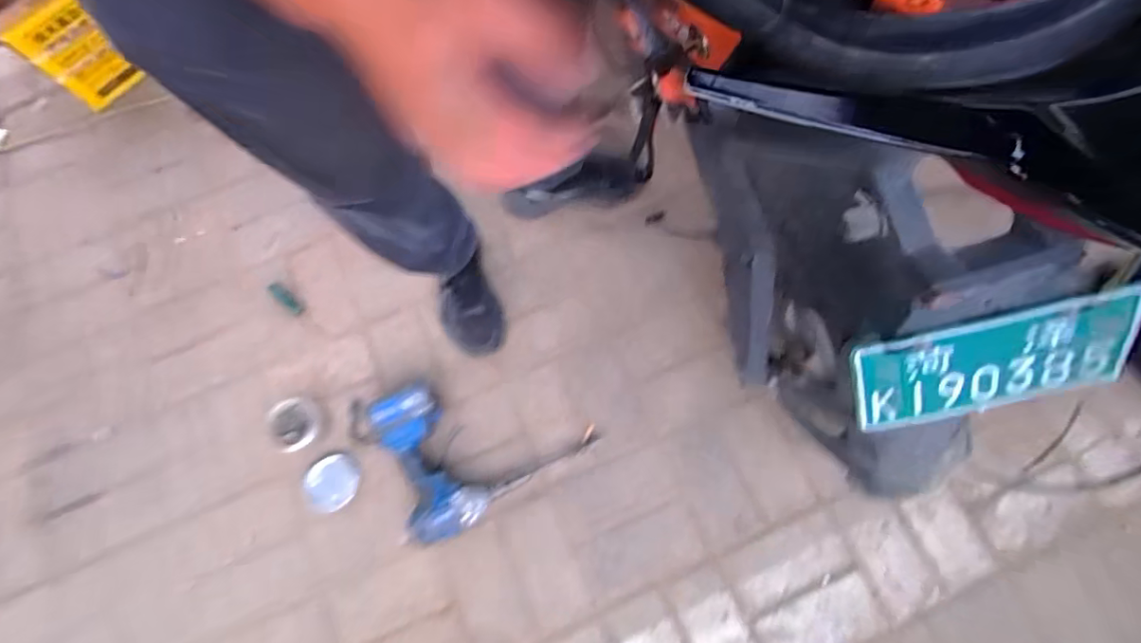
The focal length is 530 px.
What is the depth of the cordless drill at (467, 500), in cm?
87.2
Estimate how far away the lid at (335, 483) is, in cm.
87.5
